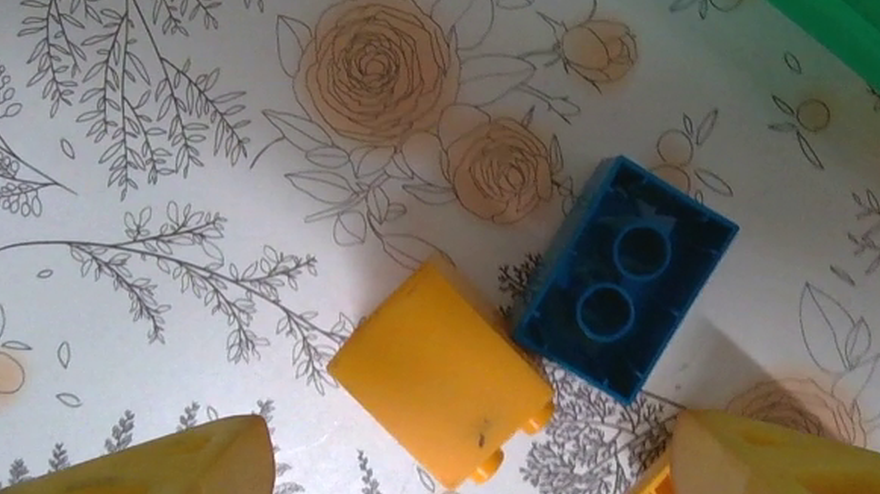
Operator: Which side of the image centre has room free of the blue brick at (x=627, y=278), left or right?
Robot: left
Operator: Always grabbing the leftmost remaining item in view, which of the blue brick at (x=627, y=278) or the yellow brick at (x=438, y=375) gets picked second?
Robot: the blue brick
